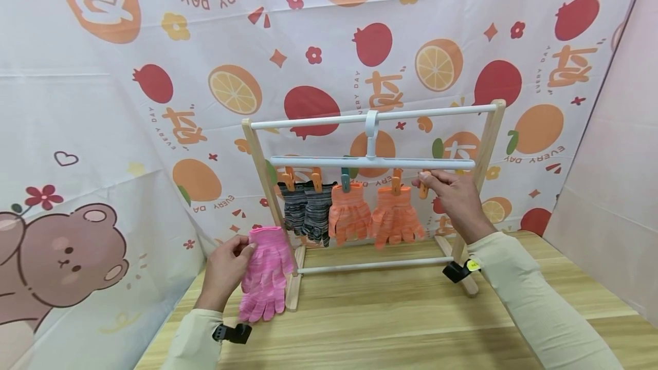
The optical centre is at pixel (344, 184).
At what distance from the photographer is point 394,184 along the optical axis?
0.450m

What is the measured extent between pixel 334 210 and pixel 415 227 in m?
0.181

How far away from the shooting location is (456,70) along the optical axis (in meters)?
0.497

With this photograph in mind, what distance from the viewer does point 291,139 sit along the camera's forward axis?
1.777 feet

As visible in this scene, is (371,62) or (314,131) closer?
(371,62)

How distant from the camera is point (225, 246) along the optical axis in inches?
16.78

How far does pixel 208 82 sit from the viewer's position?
47.4 cm

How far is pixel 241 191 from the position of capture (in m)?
0.609

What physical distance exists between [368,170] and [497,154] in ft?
1.147

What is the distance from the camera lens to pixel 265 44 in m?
0.436

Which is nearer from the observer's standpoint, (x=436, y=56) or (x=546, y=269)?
(x=436, y=56)

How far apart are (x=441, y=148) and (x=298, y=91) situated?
0.363 m

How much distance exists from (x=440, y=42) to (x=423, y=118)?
6.31 inches

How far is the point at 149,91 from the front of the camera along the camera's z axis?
0.484 meters

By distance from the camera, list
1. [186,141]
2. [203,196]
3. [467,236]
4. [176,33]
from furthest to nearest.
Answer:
[203,196] > [186,141] > [176,33] > [467,236]

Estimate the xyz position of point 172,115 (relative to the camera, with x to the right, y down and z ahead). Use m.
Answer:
(-0.360, -0.160, 0.508)

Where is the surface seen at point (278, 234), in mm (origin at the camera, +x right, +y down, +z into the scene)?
(-137, 115, 501)

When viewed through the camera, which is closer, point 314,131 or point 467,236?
point 467,236

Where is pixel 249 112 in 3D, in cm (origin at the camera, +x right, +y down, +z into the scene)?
(-19.7, -16.5, 50.6)

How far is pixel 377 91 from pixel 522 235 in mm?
651

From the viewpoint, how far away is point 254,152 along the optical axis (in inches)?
16.54

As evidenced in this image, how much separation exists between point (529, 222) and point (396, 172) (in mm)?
568

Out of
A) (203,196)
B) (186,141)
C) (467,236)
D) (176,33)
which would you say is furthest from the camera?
(203,196)
